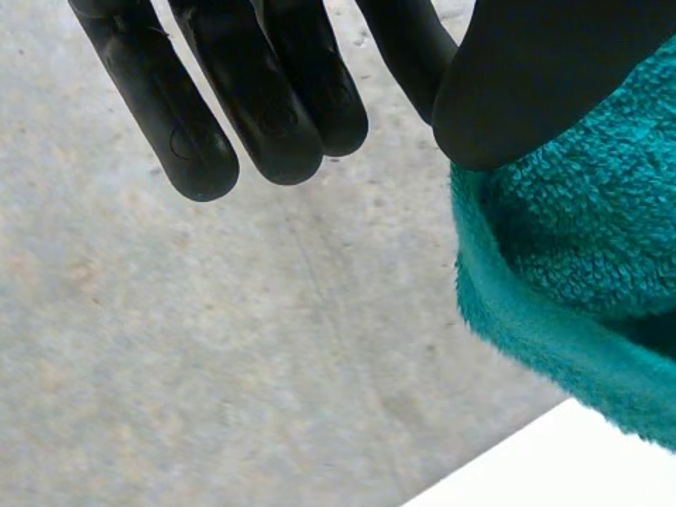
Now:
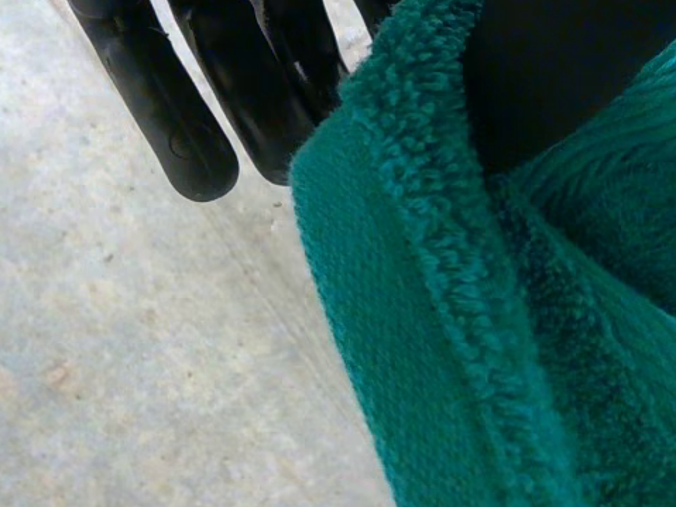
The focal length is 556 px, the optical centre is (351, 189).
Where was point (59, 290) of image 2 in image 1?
[101, 190]
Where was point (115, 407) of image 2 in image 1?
[129, 320]
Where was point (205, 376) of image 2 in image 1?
[223, 313]
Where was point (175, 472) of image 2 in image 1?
[173, 400]
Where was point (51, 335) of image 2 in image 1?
[83, 233]
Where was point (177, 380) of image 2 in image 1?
[195, 310]
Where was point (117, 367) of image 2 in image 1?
[140, 282]
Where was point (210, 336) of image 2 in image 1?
[238, 275]
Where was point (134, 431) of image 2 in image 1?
[142, 349]
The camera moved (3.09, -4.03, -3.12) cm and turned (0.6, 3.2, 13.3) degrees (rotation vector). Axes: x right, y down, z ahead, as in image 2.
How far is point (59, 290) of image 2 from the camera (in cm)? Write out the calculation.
Match in image 1: (101, 190)
Lens distortion: small
Corrected for the turn = (101, 190) rotated by (-0.6, -3.2, -13.3) degrees = (71, 259)
Parallax in y = 259 - 290 = -31 px
Pixels from centre = 259 - 189 = 70 px
Depth = (focal length * move down - pixels from centre * move ahead) / parallax = (556 * (-4.03) - 70 * (-3.12)) / (-31) = (-2240.68 - (-218.4)) / (-31) = -2022.28 / (-31) = 65.2 cm
